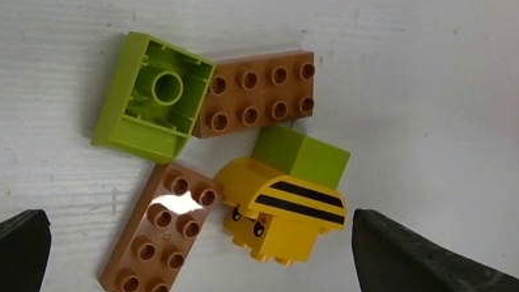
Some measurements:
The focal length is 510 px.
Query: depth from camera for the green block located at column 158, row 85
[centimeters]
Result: Around 20.1cm.
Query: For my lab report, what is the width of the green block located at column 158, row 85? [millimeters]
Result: Around 35mm.
